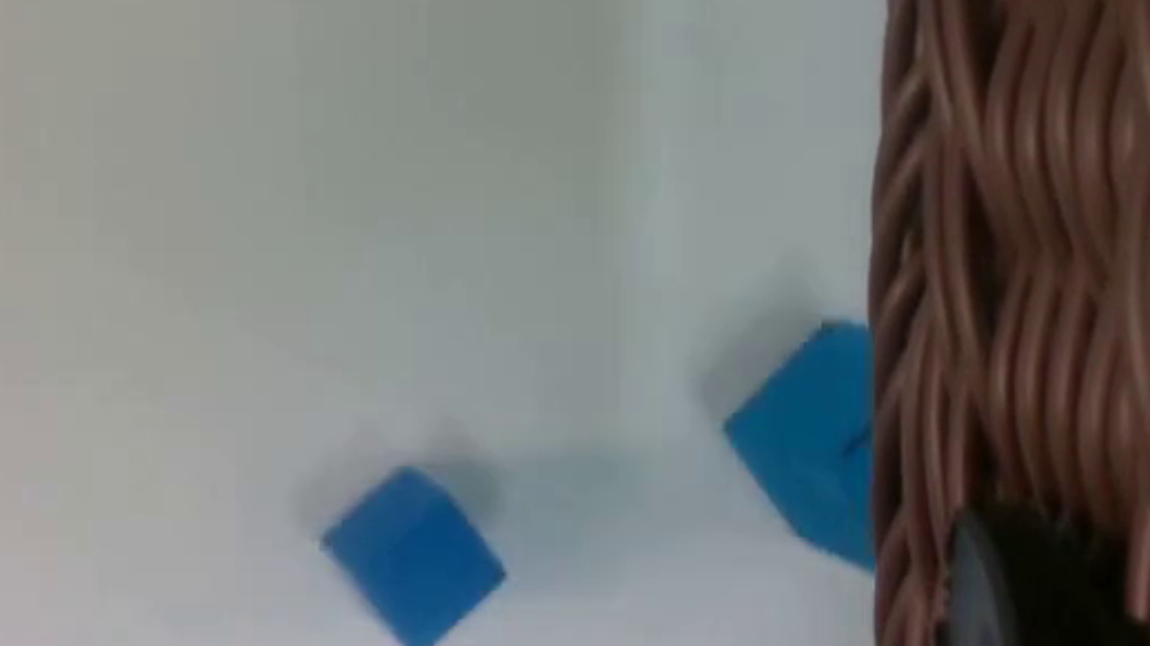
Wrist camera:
Prompt: Width of the small blue block @ (409, 549) please.
A. 1.2 in B. 2.5 in
Response: A. 1.2 in

Prompt: Let me know the depth of the big blue block @ (800, 433).
A. 15.0 in B. 29.0 in
Response: A. 15.0 in

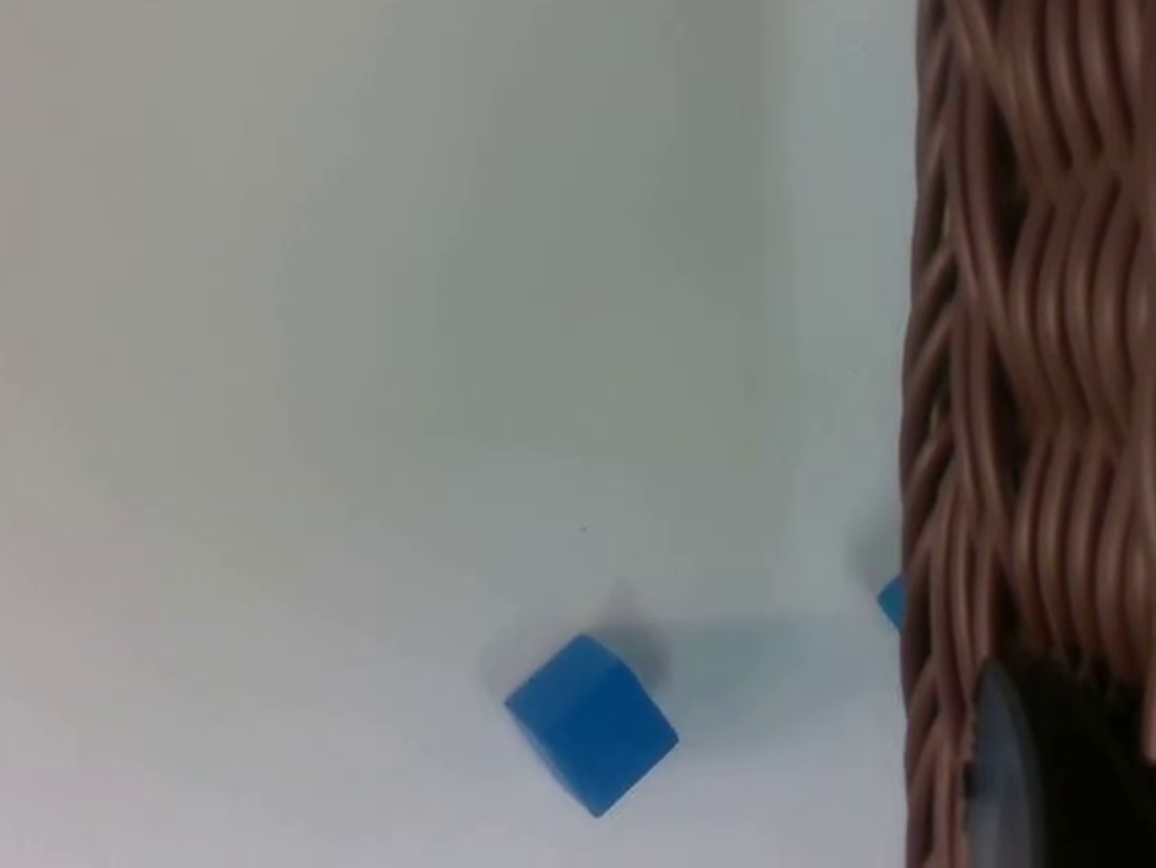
Prompt: Let me know the depth of the small blue block @ (582, 707).
A. 28.5 in B. 19.2 in C. 12.9 in
Response: C. 12.9 in

